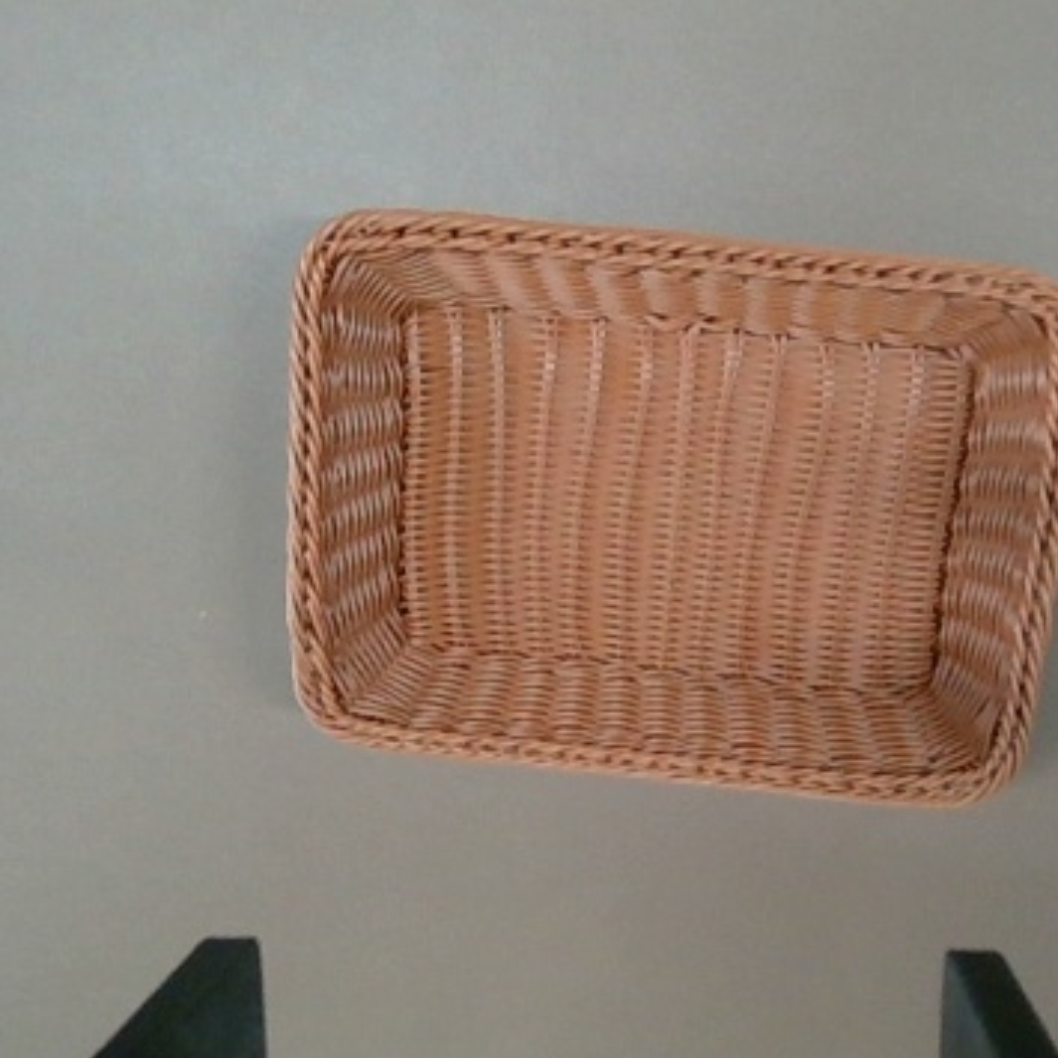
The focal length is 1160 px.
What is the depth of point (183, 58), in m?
0.54
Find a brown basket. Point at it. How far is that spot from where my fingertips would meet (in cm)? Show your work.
Where the fingertips would meet: pixel (604, 1012), depth ≈ 16.4 cm
Brown basket: pixel (663, 505), depth ≈ 57.6 cm
Forward = object depth - fingertip depth = 57.6 - 16.4 = 41.2 cm
Right of the fingertips ≈ 0.3 cm
Down from the fingertips ≈ -9.7 cm
Total distance = sqrt(forward^2 + right^2 + down^2) = sqrt(41.2^2 + 0.3^2 + (-9.7)^2) = 42.3 cm
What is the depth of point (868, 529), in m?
0.57
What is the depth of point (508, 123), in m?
0.54
